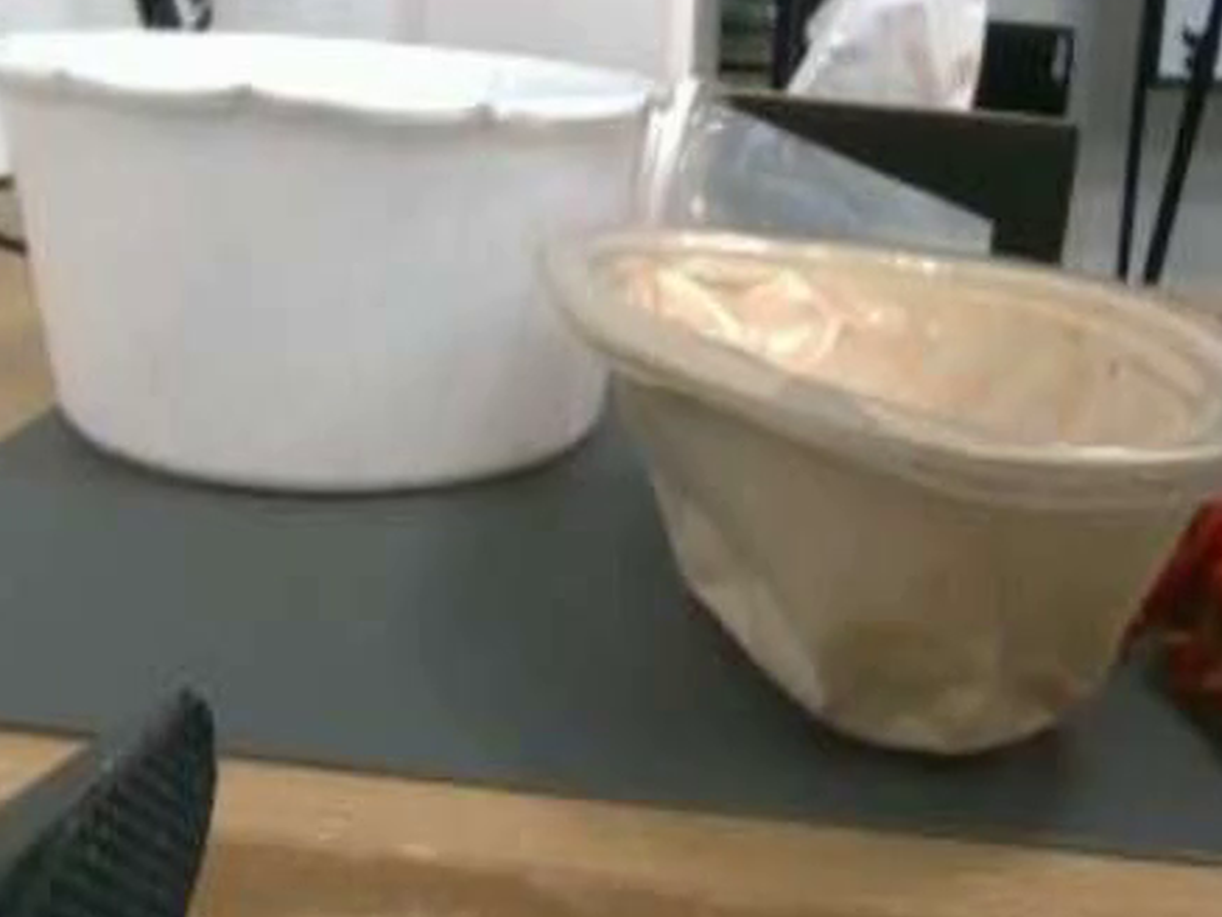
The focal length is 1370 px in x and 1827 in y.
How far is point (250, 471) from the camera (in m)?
0.415
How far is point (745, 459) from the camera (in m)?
0.274
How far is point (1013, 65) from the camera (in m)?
2.637
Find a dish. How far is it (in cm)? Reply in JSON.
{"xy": [938, 468], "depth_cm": 23.1}
